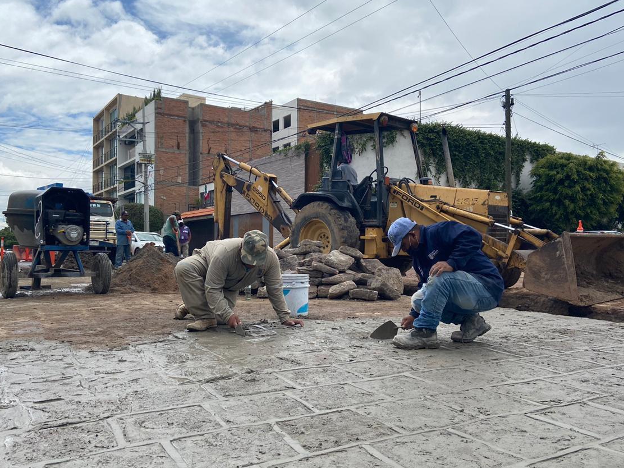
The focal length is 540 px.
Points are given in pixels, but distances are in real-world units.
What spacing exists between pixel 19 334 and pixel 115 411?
2987mm

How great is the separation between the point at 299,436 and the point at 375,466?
441 millimetres

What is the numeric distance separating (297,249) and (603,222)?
64.4ft

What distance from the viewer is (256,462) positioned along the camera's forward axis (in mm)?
2189

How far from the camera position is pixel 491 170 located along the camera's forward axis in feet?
72.1

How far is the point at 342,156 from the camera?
32.0ft

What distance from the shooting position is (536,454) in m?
2.30

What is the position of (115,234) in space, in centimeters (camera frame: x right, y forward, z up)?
(-585, 1611, -1)

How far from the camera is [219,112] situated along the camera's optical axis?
4589 cm

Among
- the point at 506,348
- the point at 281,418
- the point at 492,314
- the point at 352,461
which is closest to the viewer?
the point at 352,461

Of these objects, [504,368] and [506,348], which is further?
[506,348]

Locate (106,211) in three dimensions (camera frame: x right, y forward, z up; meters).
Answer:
(-6.22, 16.44, 0.67)

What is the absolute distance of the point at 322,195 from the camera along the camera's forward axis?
9.51 metres

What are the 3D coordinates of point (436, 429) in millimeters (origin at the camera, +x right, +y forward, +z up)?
(600, 2586, -937)

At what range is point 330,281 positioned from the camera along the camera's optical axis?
8712 mm

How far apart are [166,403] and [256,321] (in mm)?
2989

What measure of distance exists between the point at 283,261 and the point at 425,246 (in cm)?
458

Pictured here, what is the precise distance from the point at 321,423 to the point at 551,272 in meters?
4.57

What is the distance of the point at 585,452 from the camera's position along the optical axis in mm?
2322

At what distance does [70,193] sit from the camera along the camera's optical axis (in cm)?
889

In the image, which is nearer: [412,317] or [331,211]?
[412,317]

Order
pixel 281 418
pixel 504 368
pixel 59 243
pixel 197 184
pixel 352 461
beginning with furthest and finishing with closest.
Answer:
1. pixel 197 184
2. pixel 59 243
3. pixel 504 368
4. pixel 281 418
5. pixel 352 461

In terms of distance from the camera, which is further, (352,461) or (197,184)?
(197,184)
